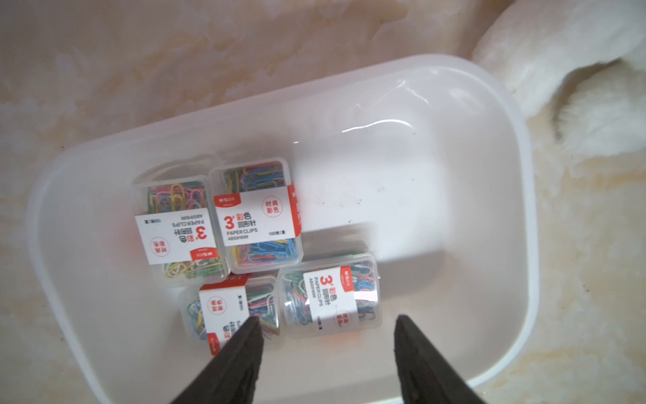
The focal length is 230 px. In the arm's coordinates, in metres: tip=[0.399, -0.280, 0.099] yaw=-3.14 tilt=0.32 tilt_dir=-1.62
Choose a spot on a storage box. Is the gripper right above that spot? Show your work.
Storage box: pixel (507, 244)
Spot straight below the gripper: (324, 265)
Gap right in the picture ≈ 0.102 m
Gap up in the picture ≈ 0.022 m
Picture right, in the arm's axes = (cos(yaw), sin(yaw)) = (cos(-3.14), sin(-3.14)) = (-1.000, -0.002)
Picture up, in the arm's axes = (-sin(yaw), cos(yaw)) = (0.002, -1.000)
Move = gap right * picture right + gap up * picture up = 0.102 * (-1.000, -0.002) + 0.022 * (0.002, -1.000) = (-0.102, -0.022) m
New position = tip + move = (0.399, -0.280) + (-0.102, -0.022) = (0.297, -0.302) m
Length of the move = sqrt((-0.102)^2 + (-0.022)^2) = 0.104 m
Lined up (within 0.02 m)? 0.104 >= 0.02, so no
